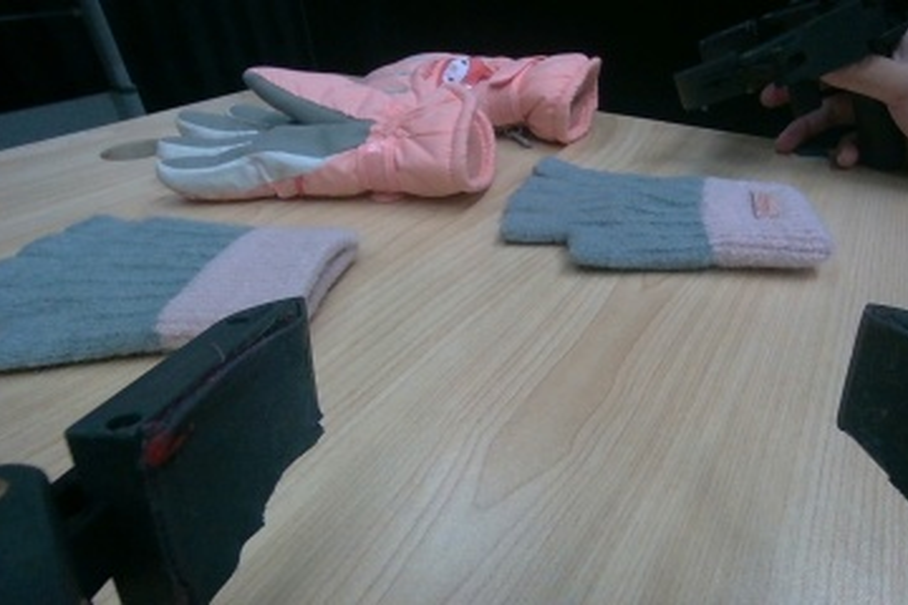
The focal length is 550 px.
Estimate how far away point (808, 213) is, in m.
0.270
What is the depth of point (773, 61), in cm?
30.4
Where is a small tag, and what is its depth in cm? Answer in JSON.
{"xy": [765, 205], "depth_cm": 28.0}
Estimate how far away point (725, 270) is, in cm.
25.5
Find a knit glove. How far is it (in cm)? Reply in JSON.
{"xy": [636, 220], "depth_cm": 27.6}
